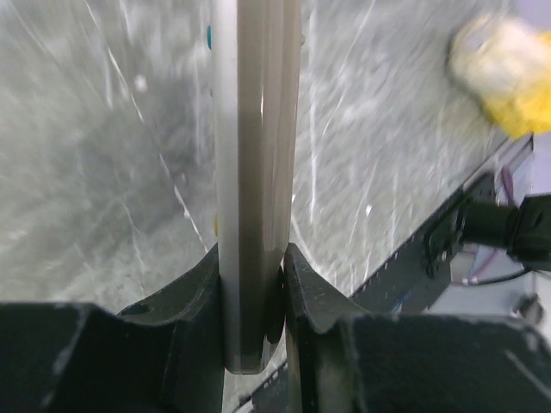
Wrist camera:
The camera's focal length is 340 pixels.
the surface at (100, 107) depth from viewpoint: 18.7 cm.
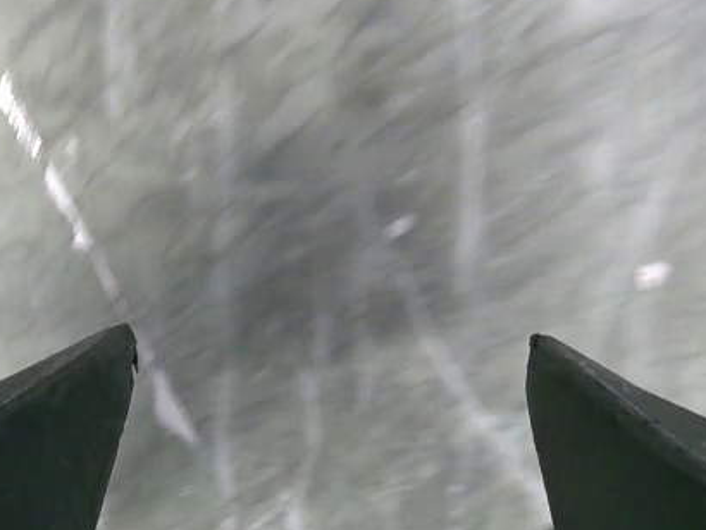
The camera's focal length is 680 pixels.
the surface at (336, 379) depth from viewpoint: 21.2 cm.
